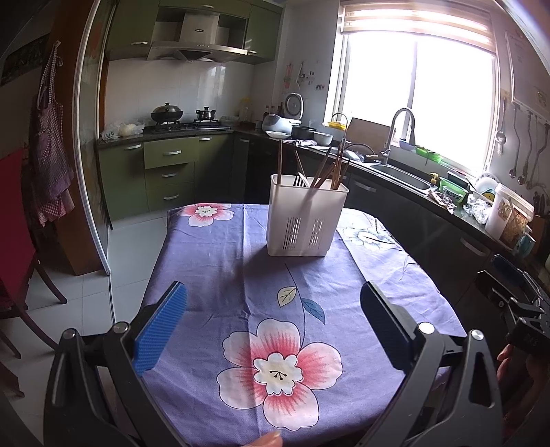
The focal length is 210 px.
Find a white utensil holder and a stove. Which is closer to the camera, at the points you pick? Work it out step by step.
White utensil holder: pixel (304, 216), depth ~ 39.6 cm
Stove: pixel (210, 124), depth ~ 189.0 cm
Comparison: 39.6 < 189.0
Closer to the camera: white utensil holder
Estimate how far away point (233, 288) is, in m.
0.350
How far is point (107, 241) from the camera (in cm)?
130.3
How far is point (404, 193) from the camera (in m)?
0.815
